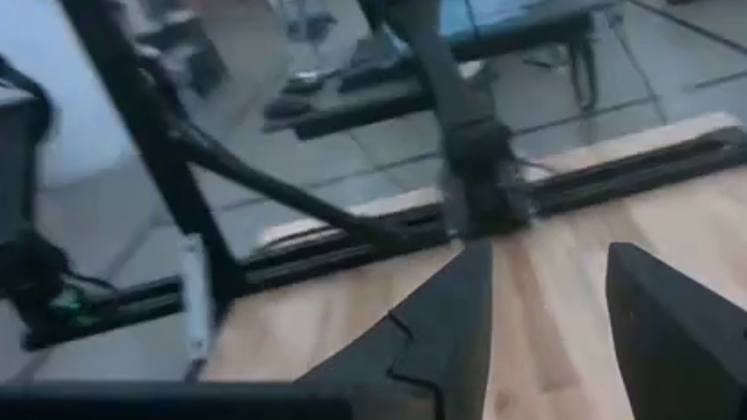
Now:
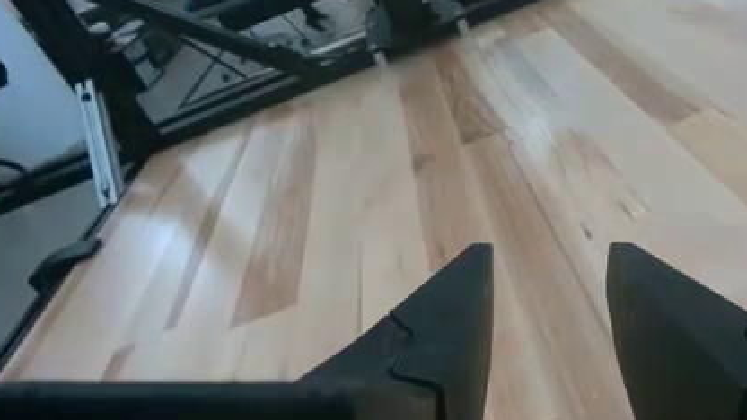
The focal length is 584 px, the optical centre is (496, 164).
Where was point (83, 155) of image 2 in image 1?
[170, 290]
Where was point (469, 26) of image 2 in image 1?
[539, 220]
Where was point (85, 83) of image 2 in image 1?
[192, 235]
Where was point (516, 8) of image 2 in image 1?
[584, 205]
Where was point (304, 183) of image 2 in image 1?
hidden
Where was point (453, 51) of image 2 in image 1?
[523, 244]
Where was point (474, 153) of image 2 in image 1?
[552, 408]
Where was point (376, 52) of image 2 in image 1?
[453, 237]
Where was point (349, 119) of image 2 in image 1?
hidden
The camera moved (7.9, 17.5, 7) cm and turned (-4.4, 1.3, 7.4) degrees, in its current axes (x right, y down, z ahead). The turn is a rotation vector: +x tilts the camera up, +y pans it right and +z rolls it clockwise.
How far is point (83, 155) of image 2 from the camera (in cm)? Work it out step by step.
Same point in image 1: (170, 290)
Lens distortion: small
Without the rotation = (170, 290) rotated by (4.4, -1.3, -7.4) degrees = (174, 287)
Disparity in y = 287 - 155 = 132 px
Pixels from centre = 287 - 164 = 123 px
Depth = (focal length · move down - pixels from centre · move ahead) / disparity = (584 · 17.5 - 123 · 7) / 132 = (10220 - 861) / 132 = 9359 / 132 = 70.9 cm
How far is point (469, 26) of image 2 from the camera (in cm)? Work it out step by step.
Same point in image 1: (539, 220)
Lens distortion: small
Without the rotation = (539, 220) rotated by (4.4, -1.3, -7.4) degrees = (530, 170)
Disparity in y = 170 - 26 = 144 px
Pixels from centre = 170 - 164 = 6 px
Depth = (focal length · move down - pixels from centre · move ahead) / disparity = (584 · 17.5 - 6 · 7) / 144 = (10220 - 42) / 144 = 10178 / 144 = 70.7 cm
